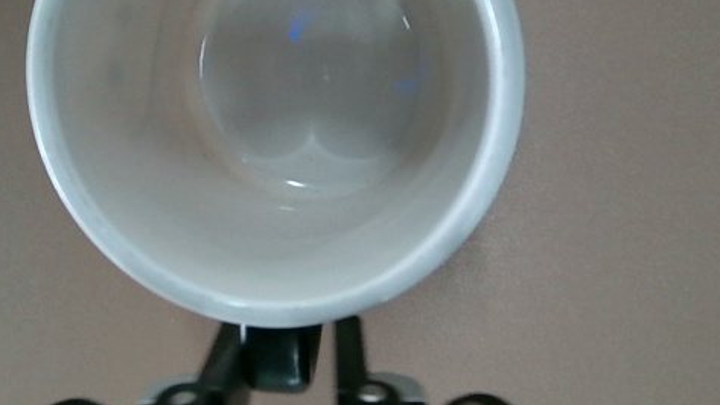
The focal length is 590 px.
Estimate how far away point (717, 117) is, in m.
0.188
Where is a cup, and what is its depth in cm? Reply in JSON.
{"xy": [274, 60], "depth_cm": 19.5}
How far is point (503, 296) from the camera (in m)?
0.200
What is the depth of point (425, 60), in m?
0.192
